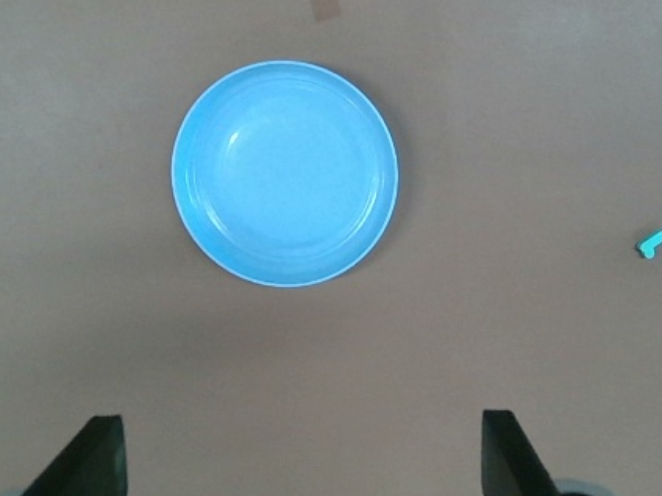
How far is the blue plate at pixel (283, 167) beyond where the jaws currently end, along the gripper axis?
It's 385 millimeters.
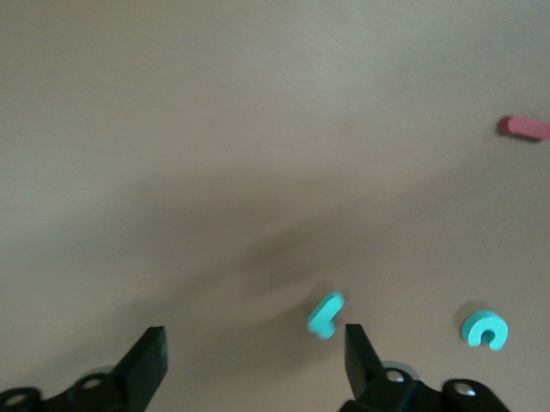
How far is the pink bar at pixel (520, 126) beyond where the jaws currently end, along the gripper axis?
It's 23 millimeters.
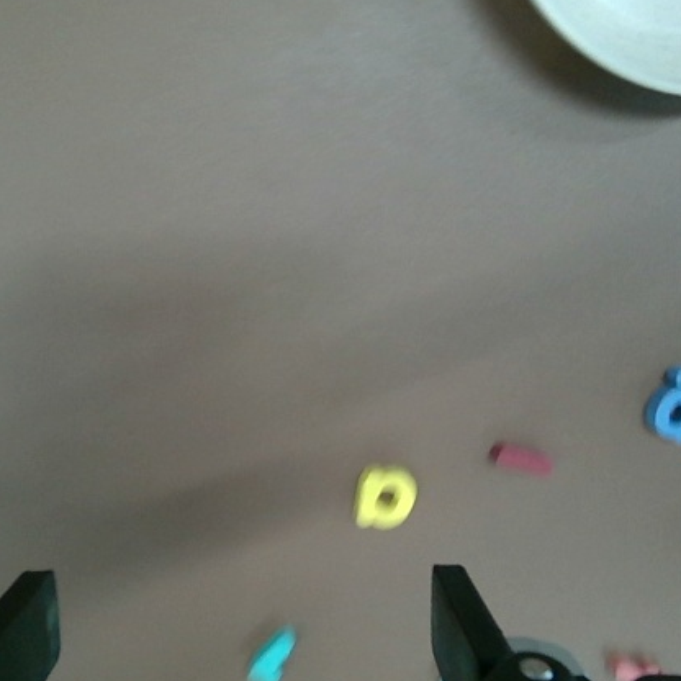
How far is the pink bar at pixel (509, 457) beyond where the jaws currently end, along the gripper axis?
It's 133 millimeters.
